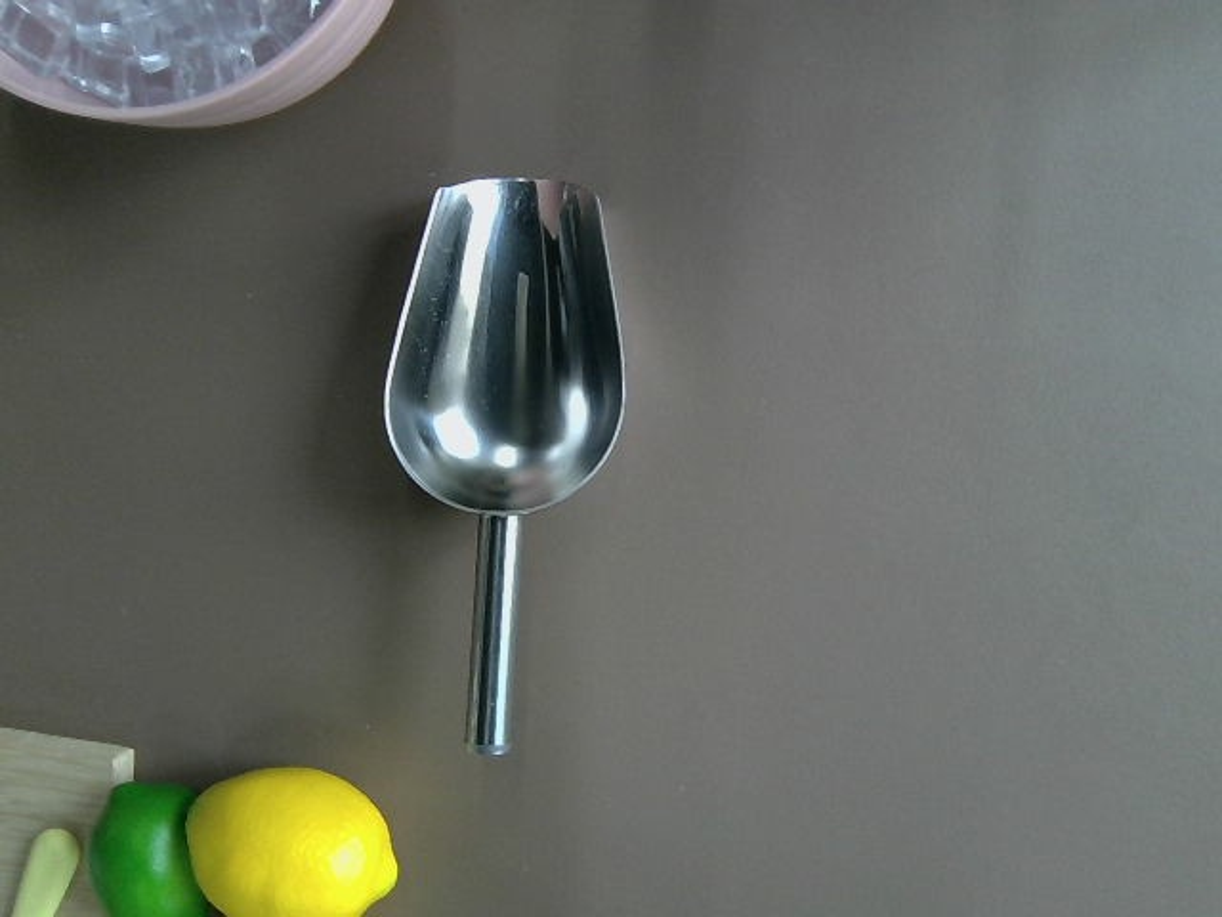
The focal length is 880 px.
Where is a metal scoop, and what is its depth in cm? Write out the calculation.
Pixel: (506, 362)
Opposite edges: (389, 434), (582, 483)
Apparent size = sqrt((582 - 389)**2 + (483 - 434)**2) = 199 px
Physical size ~ 8.0 cm
Distance from the camera = focal length * physical size / apparent size = 880 * 8.0 / 199 = 35.4 cm
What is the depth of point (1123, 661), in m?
0.386
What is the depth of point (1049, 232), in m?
0.376
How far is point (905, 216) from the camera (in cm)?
38.0
